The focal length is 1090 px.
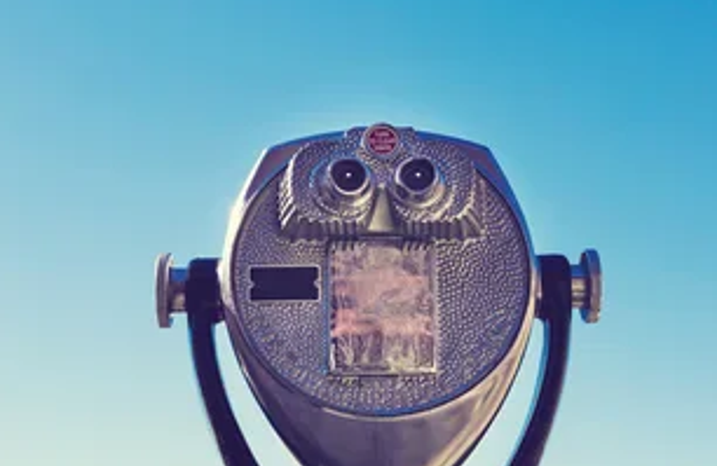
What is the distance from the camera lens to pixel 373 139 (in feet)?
3.62

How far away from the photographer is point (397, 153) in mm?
1093

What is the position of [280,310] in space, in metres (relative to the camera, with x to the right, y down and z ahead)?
(-0.08, 0.08, 1.08)

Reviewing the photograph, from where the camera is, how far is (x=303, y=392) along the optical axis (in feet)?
3.48

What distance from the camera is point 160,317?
3.69 feet

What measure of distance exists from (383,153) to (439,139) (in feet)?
0.22

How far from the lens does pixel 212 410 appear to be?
1093 mm

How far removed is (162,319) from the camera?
1.13 metres

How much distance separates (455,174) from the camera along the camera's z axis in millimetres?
1097

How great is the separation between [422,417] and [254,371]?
17cm

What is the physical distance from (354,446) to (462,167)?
11.8 inches

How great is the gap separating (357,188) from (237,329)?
18 centimetres

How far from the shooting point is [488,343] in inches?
42.6

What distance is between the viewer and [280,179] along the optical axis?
110 centimetres

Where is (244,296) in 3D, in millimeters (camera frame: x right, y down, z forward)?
(-113, 63, 1082)

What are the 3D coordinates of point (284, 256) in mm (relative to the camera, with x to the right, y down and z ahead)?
(-74, 24, 1092)

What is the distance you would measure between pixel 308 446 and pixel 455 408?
0.15m

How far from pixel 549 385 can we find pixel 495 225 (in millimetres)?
175
